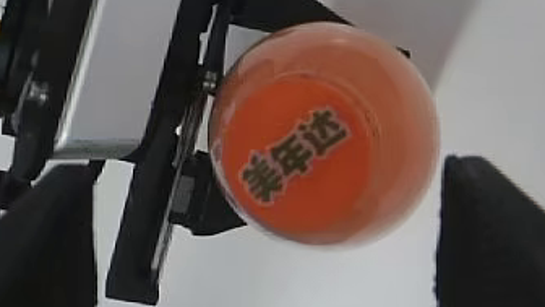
Operator: Grasp planning: width of the orange label @ <294, 161> in cm?
Robot: about 3.0 centimetres
